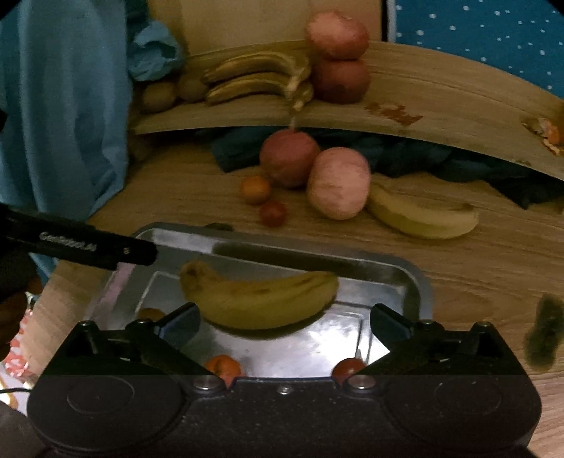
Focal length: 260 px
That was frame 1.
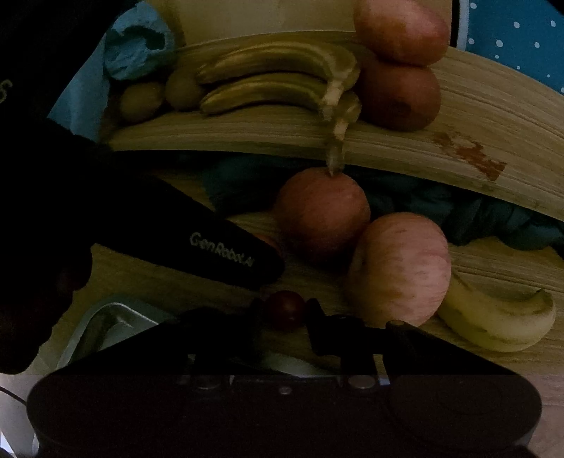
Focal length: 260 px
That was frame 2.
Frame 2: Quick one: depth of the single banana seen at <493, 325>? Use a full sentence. The distance from the camera to the single banana seen at <493, 325> is 11.6 centimetres.
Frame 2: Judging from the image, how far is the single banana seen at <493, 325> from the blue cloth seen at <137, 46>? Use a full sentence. The distance separating the single banana seen at <493, 325> and the blue cloth seen at <137, 46> is roughly 38.8 centimetres.
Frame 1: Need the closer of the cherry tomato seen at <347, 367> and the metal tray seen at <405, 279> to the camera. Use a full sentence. In the depth comparison of the cherry tomato seen at <347, 367> and the metal tray seen at <405, 279>, the closer one is the cherry tomato.
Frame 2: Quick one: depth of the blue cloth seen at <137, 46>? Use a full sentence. The depth of the blue cloth seen at <137, 46> is 18.5 centimetres.
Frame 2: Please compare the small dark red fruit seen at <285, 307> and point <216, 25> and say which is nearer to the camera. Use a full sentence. Measured from the camera, the closer of the small dark red fruit seen at <285, 307> and point <216, 25> is the small dark red fruit seen at <285, 307>.
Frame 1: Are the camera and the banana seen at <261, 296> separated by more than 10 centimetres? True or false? true
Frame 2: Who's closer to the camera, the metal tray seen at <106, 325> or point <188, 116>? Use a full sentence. Between the metal tray seen at <106, 325> and point <188, 116>, the one that comes first in depth is the metal tray seen at <106, 325>.
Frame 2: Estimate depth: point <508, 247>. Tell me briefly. Looking through the camera, point <508, 247> is about 17.4 centimetres away.
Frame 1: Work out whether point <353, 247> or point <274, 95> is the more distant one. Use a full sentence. Comparing point <353, 247> with point <274, 95>, the object at greater depth is point <274, 95>.
